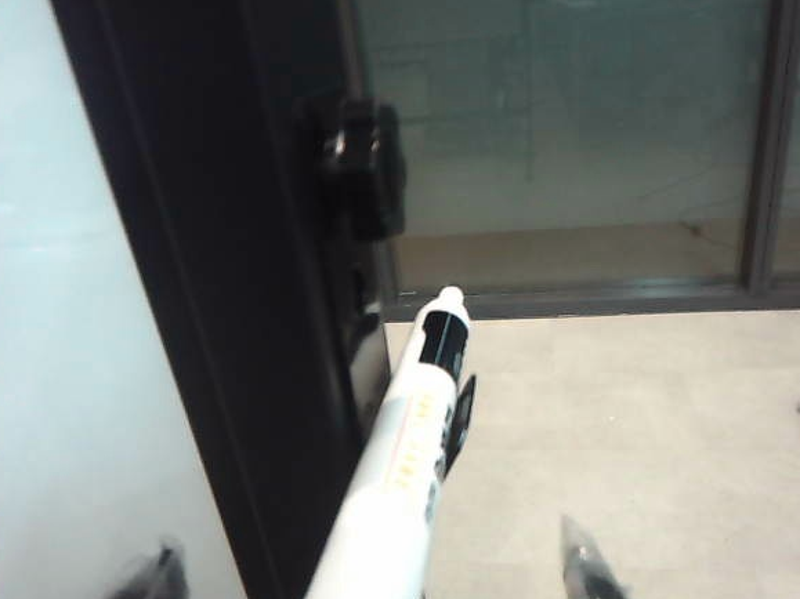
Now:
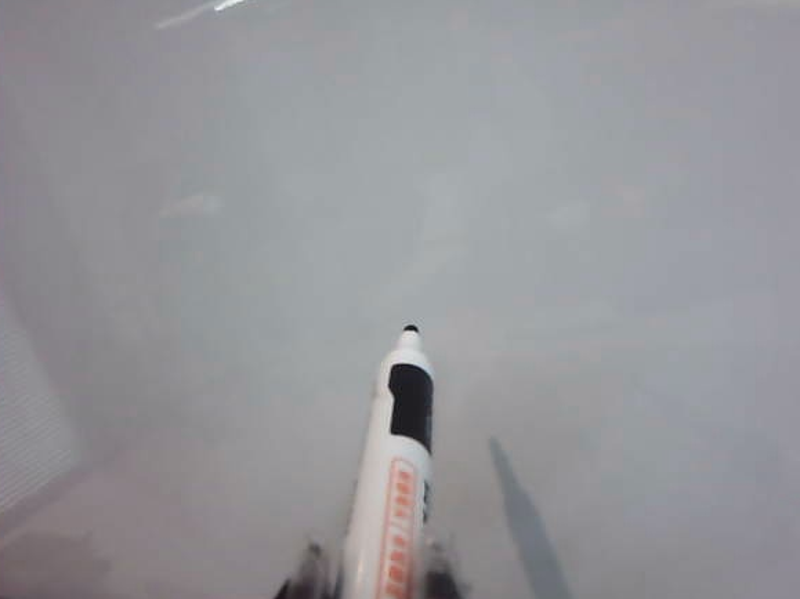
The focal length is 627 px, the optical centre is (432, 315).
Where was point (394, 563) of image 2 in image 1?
moved
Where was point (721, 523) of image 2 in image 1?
out of view
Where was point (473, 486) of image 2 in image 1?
out of view
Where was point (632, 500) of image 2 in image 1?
out of view
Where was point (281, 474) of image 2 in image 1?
out of view
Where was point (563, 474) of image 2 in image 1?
out of view
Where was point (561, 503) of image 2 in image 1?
out of view
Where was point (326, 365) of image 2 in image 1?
out of view
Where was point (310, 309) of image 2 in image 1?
out of view
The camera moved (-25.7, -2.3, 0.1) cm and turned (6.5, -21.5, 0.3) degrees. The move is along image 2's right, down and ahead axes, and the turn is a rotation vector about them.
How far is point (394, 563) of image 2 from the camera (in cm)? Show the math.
In image 1: it moved, so can't triangulate
Estimated depth ≈ 9.8 cm
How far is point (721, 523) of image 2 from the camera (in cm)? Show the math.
In image 1: out of view, so can't triangulate
Estimated depth ≈ 22.4 cm
